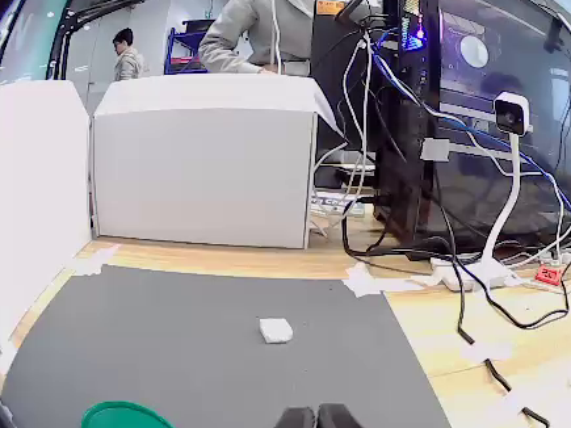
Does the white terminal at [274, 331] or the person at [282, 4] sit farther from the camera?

It's the person.

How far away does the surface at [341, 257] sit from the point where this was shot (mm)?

It's 507 millimeters away.

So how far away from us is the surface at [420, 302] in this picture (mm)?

Roughly 385 millimeters from the viewpoint.

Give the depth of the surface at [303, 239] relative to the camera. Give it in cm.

Around 53.0 centimeters.

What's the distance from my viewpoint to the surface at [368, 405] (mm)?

Somewhere near 234 millimeters.

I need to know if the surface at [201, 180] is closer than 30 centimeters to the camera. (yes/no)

no

